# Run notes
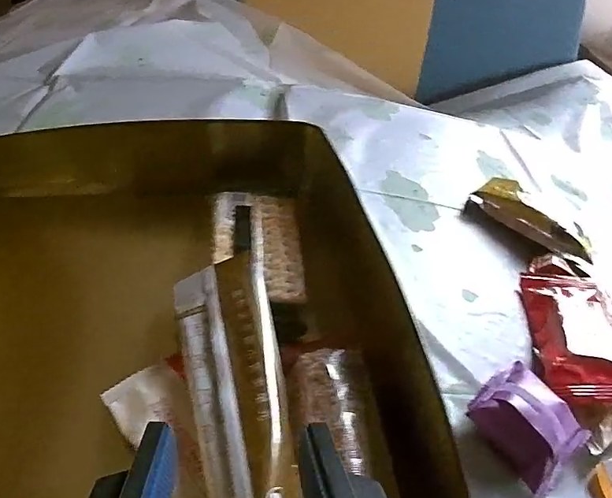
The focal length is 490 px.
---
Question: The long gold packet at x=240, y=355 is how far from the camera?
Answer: roughly 0.186 meters

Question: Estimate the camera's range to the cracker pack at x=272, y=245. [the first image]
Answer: roughly 0.255 meters

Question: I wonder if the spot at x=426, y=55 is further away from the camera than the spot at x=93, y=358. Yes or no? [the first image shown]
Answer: yes

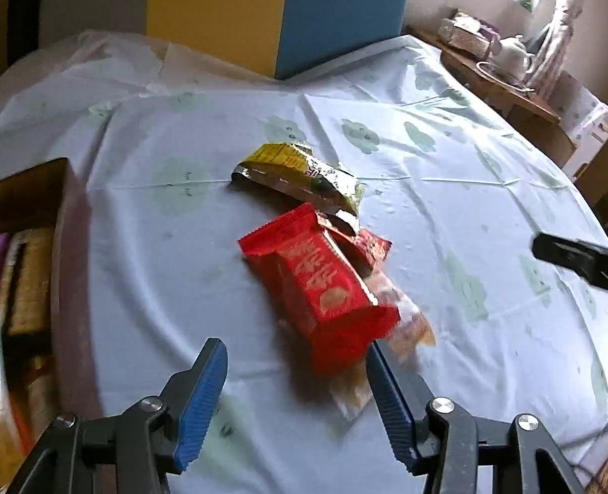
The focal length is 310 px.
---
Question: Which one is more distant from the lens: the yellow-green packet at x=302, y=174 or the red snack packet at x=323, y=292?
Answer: the yellow-green packet

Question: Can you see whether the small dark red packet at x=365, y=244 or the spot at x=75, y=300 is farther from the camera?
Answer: the small dark red packet at x=365, y=244

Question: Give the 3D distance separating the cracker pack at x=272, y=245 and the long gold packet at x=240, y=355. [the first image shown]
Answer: roughly 0.083 meters

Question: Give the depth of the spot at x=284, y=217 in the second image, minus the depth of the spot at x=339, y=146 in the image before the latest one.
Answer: -0.166 meters

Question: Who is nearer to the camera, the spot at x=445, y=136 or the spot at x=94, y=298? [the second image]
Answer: the spot at x=94, y=298

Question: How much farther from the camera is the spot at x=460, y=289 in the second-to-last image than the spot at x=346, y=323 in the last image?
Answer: 0.127 meters

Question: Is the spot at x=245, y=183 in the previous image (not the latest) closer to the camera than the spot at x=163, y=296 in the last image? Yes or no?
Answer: no

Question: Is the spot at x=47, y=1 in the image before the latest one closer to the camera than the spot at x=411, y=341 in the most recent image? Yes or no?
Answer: no

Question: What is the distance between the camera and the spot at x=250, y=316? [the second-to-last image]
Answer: roughly 0.200 meters

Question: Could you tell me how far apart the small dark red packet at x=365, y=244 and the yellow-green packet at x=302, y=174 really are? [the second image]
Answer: roughly 0.075 meters

